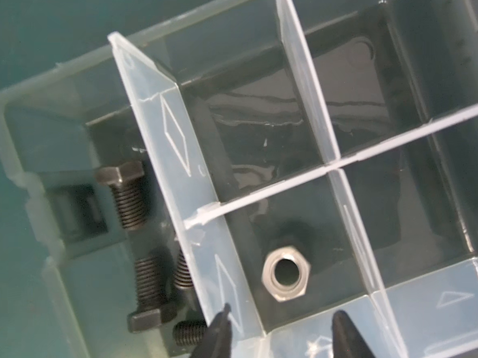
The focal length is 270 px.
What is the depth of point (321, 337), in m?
0.131
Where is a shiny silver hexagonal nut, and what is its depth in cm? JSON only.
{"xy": [284, 258], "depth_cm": 15.3}
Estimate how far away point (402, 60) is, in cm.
15.1
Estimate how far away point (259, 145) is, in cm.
15.5
